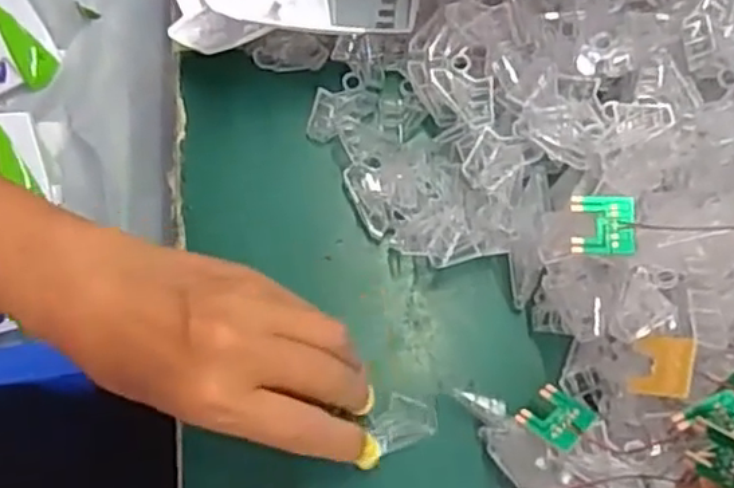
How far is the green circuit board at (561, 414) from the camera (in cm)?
32.9
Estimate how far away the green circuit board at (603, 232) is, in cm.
32.7
